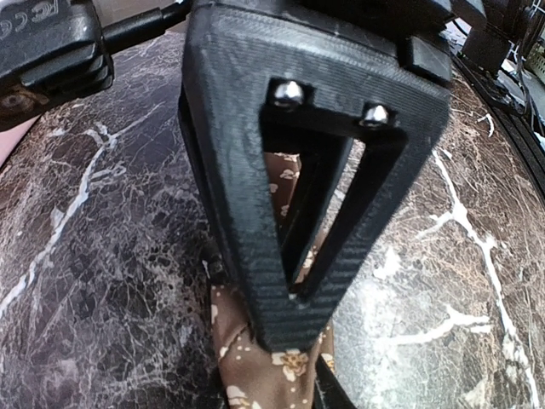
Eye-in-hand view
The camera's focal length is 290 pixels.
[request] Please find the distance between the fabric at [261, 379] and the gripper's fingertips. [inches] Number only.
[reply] 1.2
